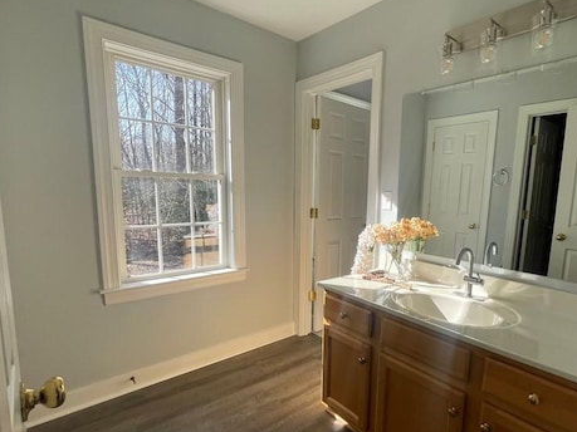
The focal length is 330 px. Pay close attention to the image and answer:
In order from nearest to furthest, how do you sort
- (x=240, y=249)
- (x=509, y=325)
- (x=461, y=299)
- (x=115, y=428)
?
1. (x=509, y=325)
2. (x=461, y=299)
3. (x=115, y=428)
4. (x=240, y=249)

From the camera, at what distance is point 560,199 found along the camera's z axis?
135 centimetres

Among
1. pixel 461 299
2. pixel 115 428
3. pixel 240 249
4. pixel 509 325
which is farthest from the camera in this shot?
pixel 240 249

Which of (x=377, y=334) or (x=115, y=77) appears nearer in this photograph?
(x=377, y=334)

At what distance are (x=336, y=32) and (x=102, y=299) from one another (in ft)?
7.76

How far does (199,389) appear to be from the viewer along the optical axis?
227 centimetres

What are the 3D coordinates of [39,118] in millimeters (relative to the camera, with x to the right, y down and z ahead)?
(-1259, -493, 1946)

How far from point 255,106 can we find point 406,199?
1381 millimetres

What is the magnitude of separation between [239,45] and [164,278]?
5.69 ft

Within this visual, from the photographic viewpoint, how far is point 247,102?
262cm

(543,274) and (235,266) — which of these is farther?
(235,266)

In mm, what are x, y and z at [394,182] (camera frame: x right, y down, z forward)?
(676, -206, 2049)

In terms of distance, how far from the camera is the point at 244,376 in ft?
7.88

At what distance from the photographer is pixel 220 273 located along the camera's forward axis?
257 cm

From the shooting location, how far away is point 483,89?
1.63 metres

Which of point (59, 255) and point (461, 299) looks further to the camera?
point (59, 255)

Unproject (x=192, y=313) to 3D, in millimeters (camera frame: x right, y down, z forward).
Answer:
(-672, 716, 2505)

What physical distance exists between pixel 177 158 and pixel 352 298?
5.12 feet

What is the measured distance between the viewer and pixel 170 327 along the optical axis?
242 centimetres

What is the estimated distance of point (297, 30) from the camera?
8.61 feet

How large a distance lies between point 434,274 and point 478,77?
107cm

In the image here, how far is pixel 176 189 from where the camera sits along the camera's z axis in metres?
2.45

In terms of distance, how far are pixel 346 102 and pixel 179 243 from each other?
1815mm
